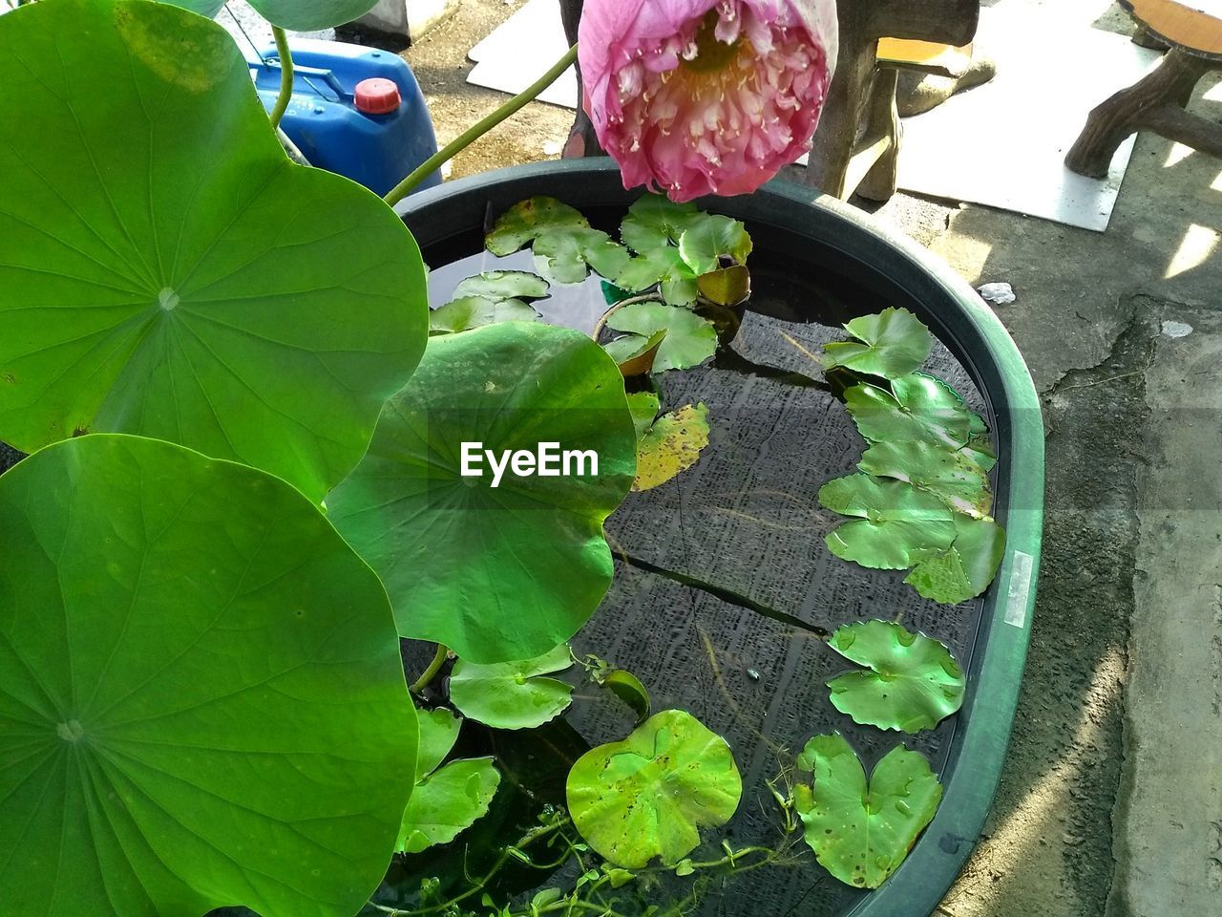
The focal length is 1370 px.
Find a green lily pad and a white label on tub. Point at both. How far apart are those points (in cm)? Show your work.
Green lily pad: pixel (484, 527), depth: about 111.7 cm
White label on tub: pixel (1020, 589), depth: about 118.0 cm
Difference in the image plane: about 45.9 cm
Depth difference = 118.0 - 111.7 = 6.3 cm
Total distance = sqrt(difference in the image plane^2 + depth difference^2) = sqrt(45.9^2 + 6.3^2) = 46.3 cm
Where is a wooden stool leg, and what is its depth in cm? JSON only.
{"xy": [1135, 112], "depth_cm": 244.2}
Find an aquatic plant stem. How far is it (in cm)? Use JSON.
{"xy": [478, 130], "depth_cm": 107.8}
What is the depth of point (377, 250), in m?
0.960
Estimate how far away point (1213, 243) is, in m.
2.449
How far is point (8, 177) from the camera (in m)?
0.930
